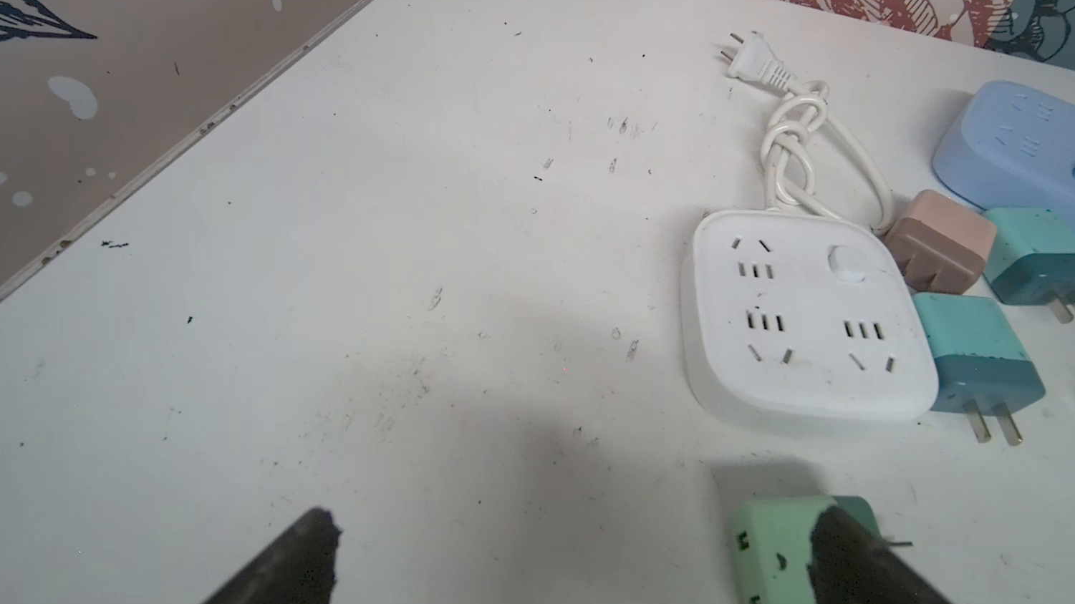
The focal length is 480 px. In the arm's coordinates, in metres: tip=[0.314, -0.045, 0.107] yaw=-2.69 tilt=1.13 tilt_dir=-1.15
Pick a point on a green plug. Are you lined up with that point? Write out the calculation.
Green plug: pixel (770, 529)
Where the gripper would land, going straight down: (546, 591)
Offset right in the image ≈ 0.075 m
Offset up in the image ≈ 0.015 m
Image right, in the arm's axes = (cos(yaw), sin(yaw)) = (cos(-2.69), sin(-2.69)) = (-0.900, -0.436)
Image up, in the arm's axes = (-sin(yaw), cos(yaw)) = (0.436, -0.900)
Move = offset right · image right + offset up · image up = 0.075 · (-0.900, -0.436) + 0.015 · (0.436, -0.900) = (-0.061, -0.046) m
New position = tip + move = (0.314, -0.045) + (-0.061, -0.046) = (0.253, -0.091) m
Distance to move = √((-0.061)² + (-0.046)²) = 0.076 m
Lined up (within 0.02 m)? 0.076 ≥ 0.02, so no
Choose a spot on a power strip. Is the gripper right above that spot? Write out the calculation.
Power strip: pixel (804, 338)
Where the gripper would land, going straight down: (546, 591)
Offset right in the image ≈ 0.104 m
Offset up in the image ≈ 0.080 m
Image right, in the arm's axes = (cos(yaw), sin(yaw)) = (cos(-2.69), sin(-2.69)) = (-0.900, -0.436)
Image up, in the arm's axes = (-sin(yaw), cos(yaw)) = (0.436, -0.900)
Move = offset right · image right + offset up · image up = 0.104 · (-0.900, -0.436) + 0.080 · (0.436, -0.900) = (-0.059, -0.117) m
New position = tip + move = (0.314, -0.045) + (-0.059, -0.117) = (0.255, -0.162) m
Distance to move = √((-0.059)² + (-0.117)²) = 0.131 m
Lined up (within 0.02 m)? 0.131 ≥ 0.02, so no
